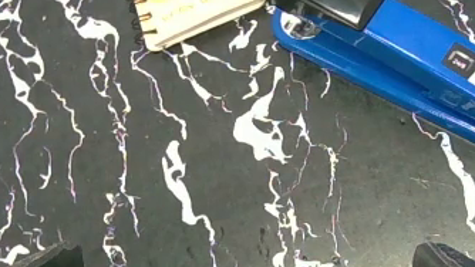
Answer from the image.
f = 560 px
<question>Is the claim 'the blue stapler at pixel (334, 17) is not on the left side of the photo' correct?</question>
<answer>yes</answer>
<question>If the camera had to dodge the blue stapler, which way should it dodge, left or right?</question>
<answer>left</answer>
